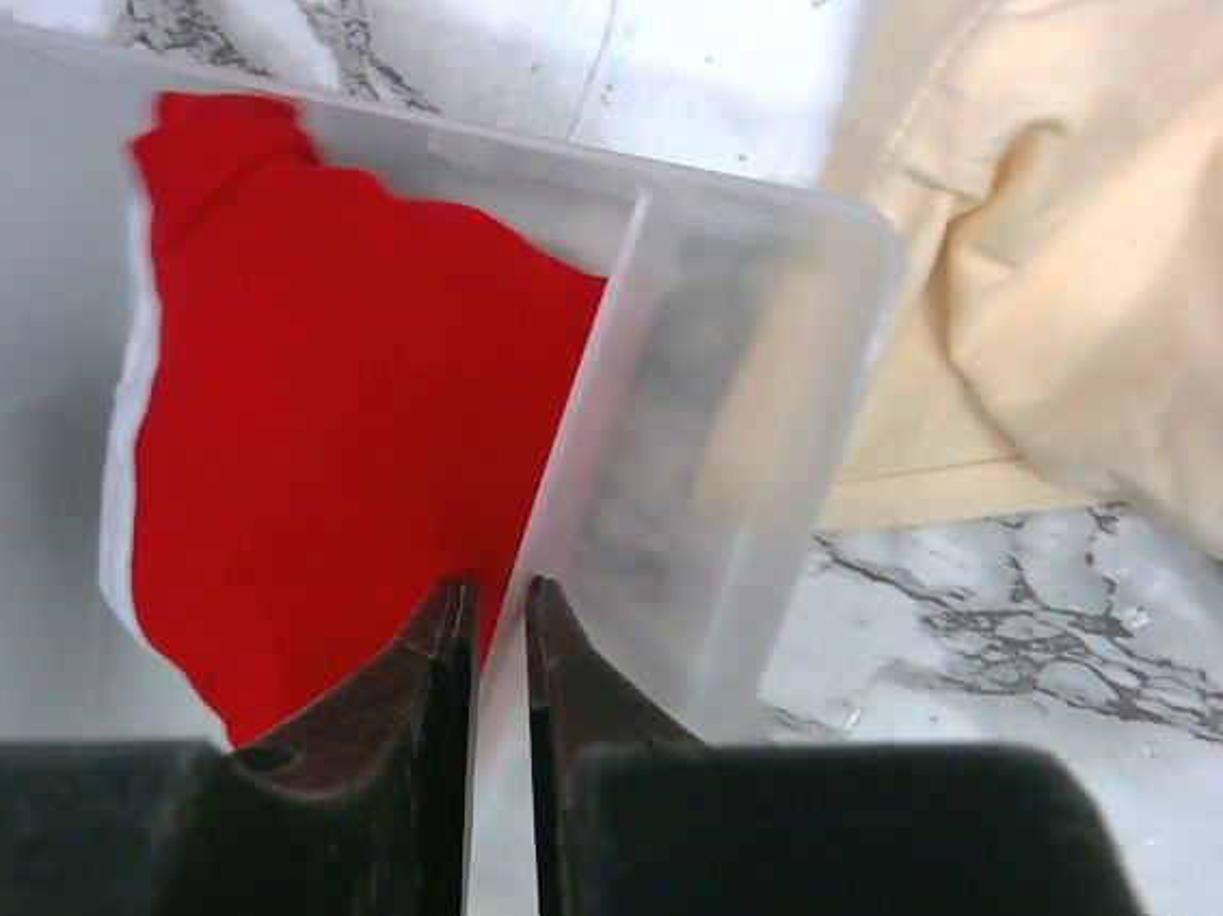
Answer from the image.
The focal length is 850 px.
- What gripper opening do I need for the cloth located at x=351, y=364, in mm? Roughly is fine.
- 77 mm
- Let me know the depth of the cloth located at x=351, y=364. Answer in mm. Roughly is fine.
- 145 mm
